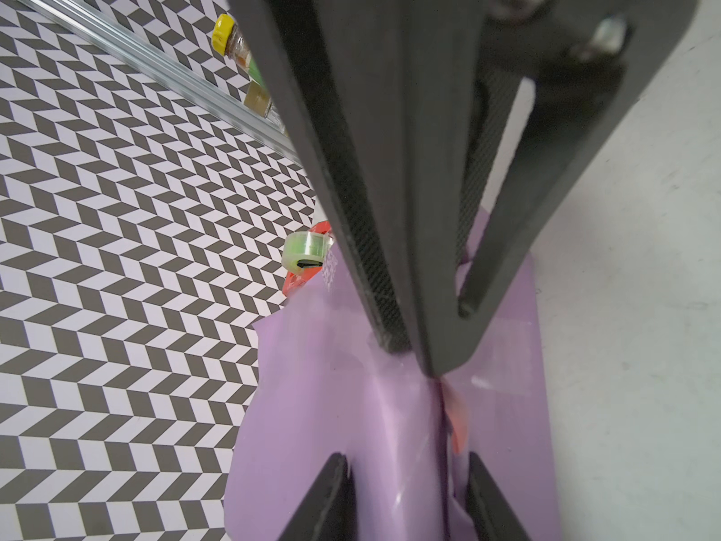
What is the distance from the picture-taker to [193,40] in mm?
631

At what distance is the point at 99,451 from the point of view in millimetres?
341

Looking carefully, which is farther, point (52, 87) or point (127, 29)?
point (127, 29)

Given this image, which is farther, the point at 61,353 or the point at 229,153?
the point at 229,153

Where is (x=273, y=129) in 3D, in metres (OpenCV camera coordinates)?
(-0.188, -0.292, 0.706)

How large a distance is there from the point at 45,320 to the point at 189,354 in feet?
0.48

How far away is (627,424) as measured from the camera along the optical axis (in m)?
0.10

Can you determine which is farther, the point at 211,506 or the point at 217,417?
the point at 217,417

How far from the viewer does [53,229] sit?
42.5cm

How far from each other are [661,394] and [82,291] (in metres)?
0.54

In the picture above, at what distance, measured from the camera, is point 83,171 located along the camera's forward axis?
1.584 ft

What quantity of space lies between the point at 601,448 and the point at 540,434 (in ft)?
0.07

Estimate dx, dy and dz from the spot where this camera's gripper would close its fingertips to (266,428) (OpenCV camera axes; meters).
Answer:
(-0.066, 0.038, 0.098)

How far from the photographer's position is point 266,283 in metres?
0.56

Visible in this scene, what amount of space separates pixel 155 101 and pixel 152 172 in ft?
0.54

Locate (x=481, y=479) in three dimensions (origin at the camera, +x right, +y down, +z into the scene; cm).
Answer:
(3.1, 5.0, 7.2)

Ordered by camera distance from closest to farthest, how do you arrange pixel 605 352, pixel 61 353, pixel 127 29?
pixel 605 352 → pixel 61 353 → pixel 127 29

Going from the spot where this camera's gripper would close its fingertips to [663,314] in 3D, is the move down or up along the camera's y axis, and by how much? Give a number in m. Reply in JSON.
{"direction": "up", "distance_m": 0.041}

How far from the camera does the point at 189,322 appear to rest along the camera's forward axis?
0.46 m

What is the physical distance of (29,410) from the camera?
328mm

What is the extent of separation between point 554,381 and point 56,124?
0.69m

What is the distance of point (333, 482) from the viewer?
7.4 centimetres

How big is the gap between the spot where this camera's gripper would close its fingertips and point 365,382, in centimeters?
2.2

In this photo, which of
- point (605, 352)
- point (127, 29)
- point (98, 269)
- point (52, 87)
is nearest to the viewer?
point (605, 352)

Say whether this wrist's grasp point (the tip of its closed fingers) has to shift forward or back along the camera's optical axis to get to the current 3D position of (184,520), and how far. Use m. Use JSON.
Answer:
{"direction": "forward", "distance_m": 0.256}

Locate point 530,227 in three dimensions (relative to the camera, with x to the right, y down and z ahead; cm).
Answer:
(3.6, -0.8, 6.1)

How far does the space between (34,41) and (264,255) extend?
1.480 ft
